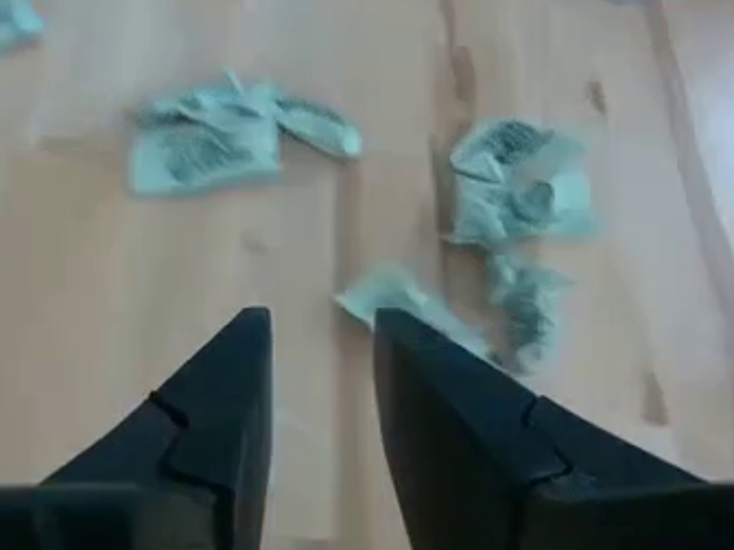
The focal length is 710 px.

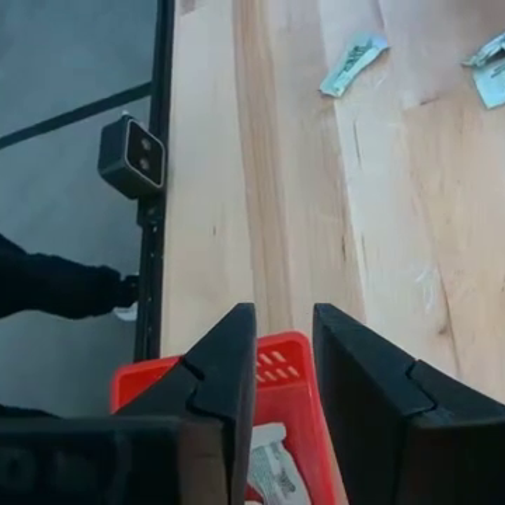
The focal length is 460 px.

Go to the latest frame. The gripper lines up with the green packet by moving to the right.
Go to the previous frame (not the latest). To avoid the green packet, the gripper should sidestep right.
